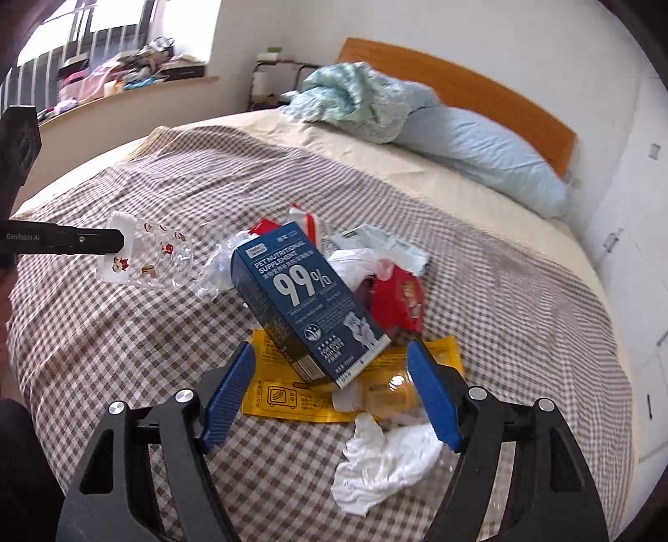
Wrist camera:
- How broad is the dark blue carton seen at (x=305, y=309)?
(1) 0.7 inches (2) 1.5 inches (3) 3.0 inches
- 3
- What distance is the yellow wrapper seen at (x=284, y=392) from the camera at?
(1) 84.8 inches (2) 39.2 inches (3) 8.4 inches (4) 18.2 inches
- 3
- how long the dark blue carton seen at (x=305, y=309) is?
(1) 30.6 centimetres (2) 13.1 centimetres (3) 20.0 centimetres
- 2
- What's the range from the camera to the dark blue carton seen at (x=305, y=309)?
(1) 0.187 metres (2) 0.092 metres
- 1
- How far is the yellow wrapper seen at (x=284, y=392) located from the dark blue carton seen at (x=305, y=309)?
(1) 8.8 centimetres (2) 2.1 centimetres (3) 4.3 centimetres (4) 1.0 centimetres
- 1
